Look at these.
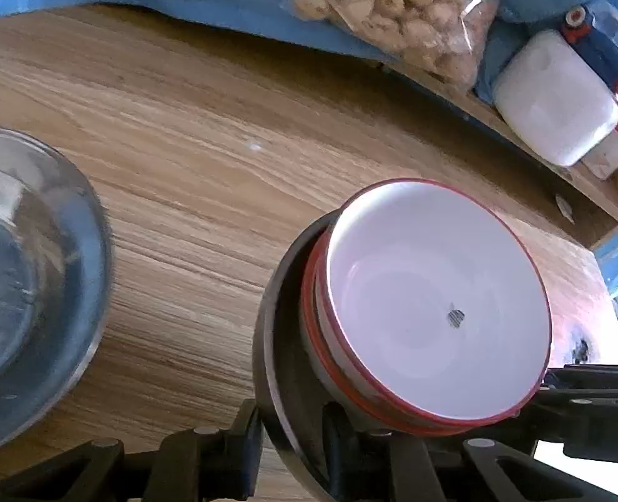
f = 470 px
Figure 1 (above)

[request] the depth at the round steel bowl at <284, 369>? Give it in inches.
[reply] Around 5.1in.
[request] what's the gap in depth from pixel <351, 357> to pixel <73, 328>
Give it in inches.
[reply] Around 1.5in.
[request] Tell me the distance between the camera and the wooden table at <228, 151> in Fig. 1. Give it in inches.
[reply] Around 11.7in.
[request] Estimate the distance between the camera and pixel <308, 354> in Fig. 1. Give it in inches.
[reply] Around 5.1in.
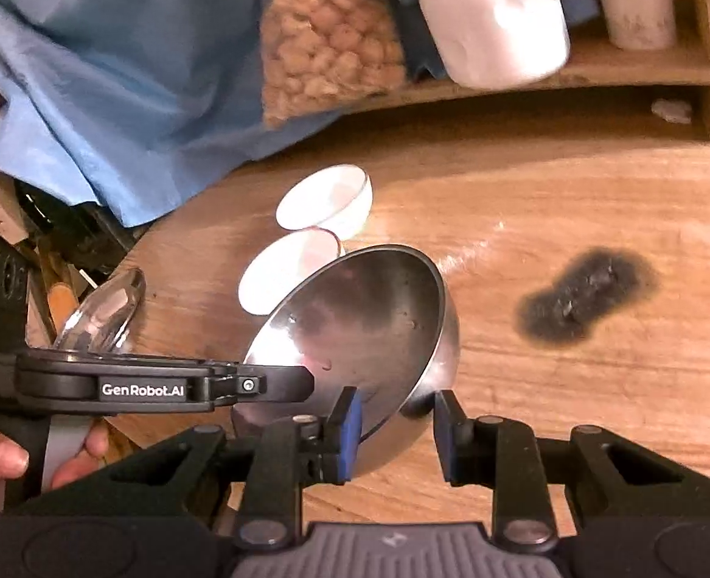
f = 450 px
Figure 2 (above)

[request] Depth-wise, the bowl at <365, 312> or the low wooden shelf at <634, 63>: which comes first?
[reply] The bowl.
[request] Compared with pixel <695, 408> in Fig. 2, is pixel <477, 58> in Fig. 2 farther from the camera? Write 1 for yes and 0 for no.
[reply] 1
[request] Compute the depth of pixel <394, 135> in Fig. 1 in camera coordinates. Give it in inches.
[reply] Around 16.3in.
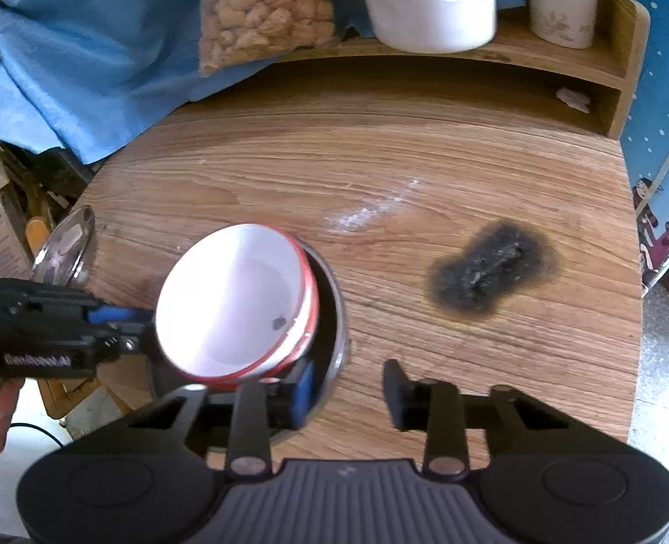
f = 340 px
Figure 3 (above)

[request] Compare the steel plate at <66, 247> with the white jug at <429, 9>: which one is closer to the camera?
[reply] The white jug.
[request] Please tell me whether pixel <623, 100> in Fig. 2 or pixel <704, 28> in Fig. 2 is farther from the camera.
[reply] Pixel <623, 100> in Fig. 2.
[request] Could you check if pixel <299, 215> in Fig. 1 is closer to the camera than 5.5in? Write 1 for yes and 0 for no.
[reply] 0
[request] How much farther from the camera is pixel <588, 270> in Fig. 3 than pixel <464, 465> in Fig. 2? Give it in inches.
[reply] 3.4in.
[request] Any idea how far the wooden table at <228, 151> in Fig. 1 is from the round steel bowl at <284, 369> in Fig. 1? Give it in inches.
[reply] Around 7.8in.
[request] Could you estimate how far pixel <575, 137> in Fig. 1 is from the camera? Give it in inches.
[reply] Around 14.3in.
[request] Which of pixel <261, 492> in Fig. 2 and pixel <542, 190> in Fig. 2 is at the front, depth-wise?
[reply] Pixel <261, 492> in Fig. 2.
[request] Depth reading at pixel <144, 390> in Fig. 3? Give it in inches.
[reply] Around 9.0in.
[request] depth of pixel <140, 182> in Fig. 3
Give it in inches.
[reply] Around 15.2in.
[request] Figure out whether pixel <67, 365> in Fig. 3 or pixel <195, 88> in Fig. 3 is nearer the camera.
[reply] Pixel <67, 365> in Fig. 3.
